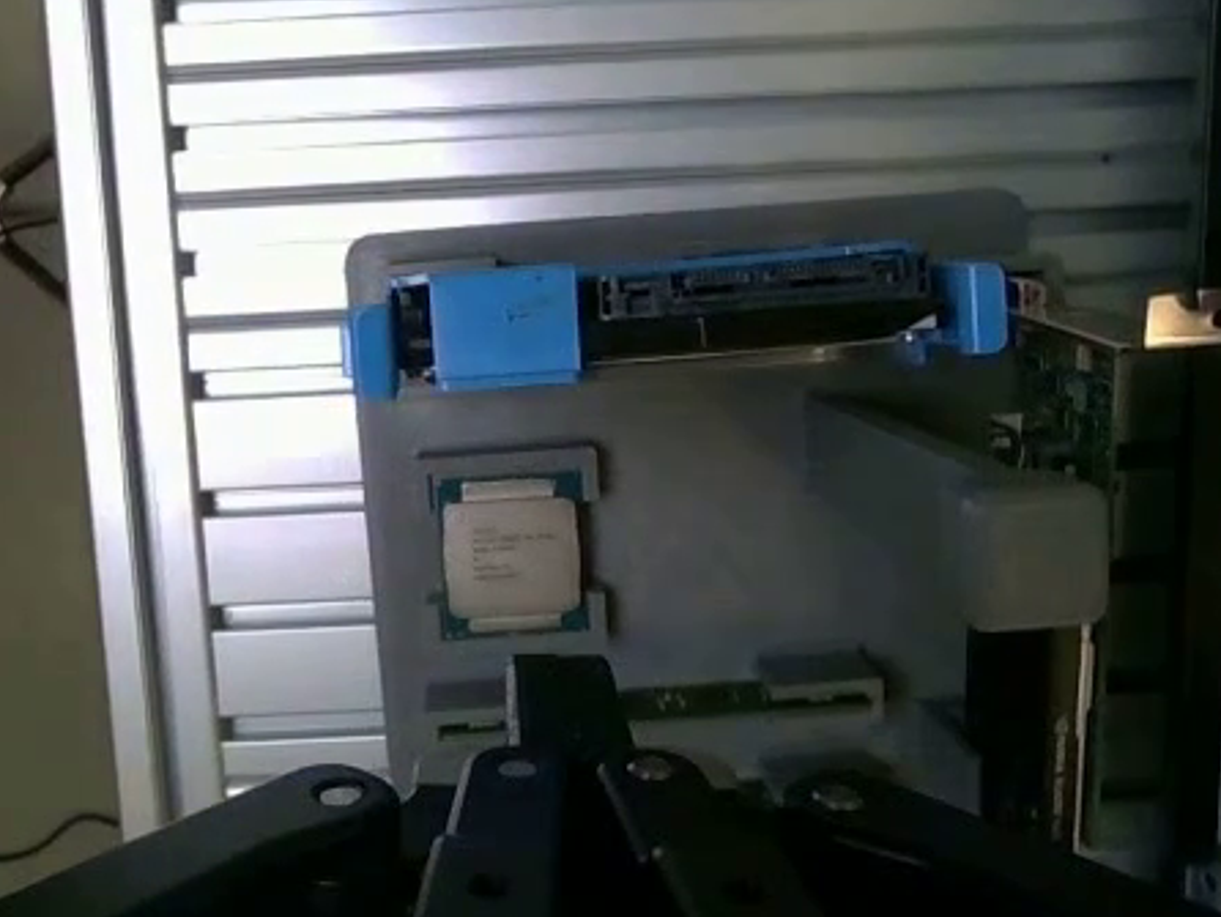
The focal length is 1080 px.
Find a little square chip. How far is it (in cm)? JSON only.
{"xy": [507, 554], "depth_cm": 33.2}
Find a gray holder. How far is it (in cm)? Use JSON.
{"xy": [748, 518], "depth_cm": 34.6}
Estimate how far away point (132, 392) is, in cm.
35.3
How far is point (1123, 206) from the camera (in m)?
0.34
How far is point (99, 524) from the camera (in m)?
0.35
